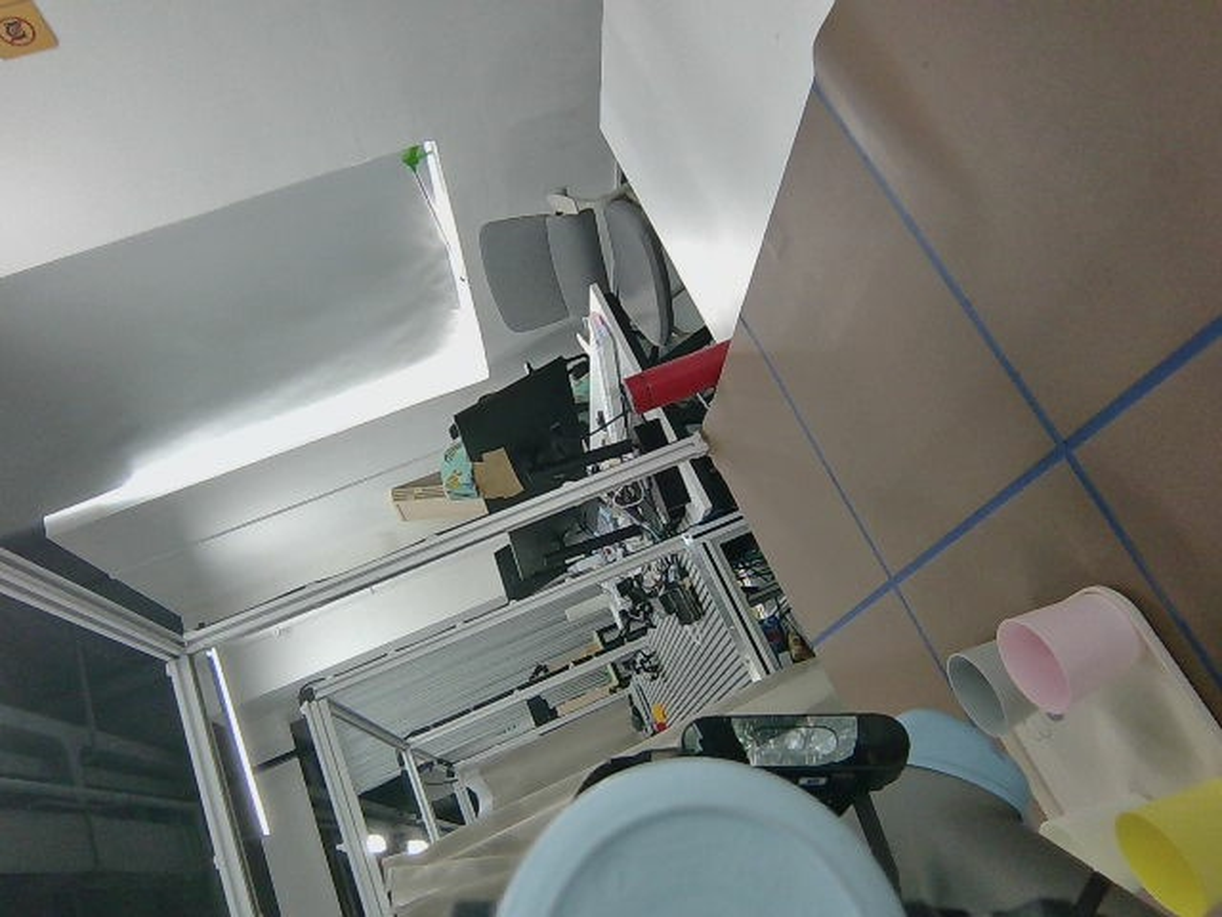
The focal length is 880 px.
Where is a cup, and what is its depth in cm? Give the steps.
Position in the image: (1066, 648)
Edges: (1010, 676), (1133, 628)
Span in pixels = √((1133 − 1010)² + (676 − 628)²) = 132 px
Real span ≈ 9.6 cm
Distance from the camera = focal length × real span ÷ span in pixels = 880 × 9.6 ÷ 132 = 64.0 cm
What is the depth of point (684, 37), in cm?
127.0
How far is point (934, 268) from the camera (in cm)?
74.7
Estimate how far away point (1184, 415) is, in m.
0.560
